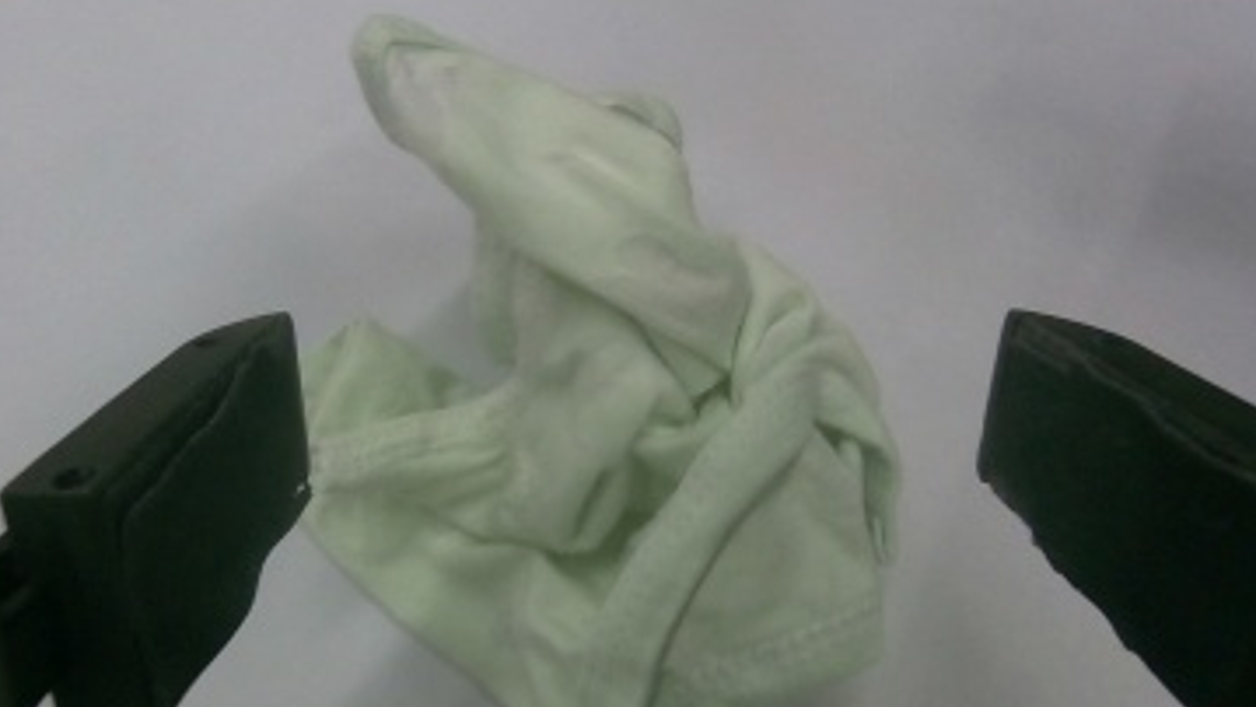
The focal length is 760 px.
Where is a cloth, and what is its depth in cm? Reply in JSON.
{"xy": [645, 404], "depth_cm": 12.8}
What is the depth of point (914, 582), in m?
0.15
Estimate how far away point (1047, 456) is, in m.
0.08
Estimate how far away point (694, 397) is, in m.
0.13
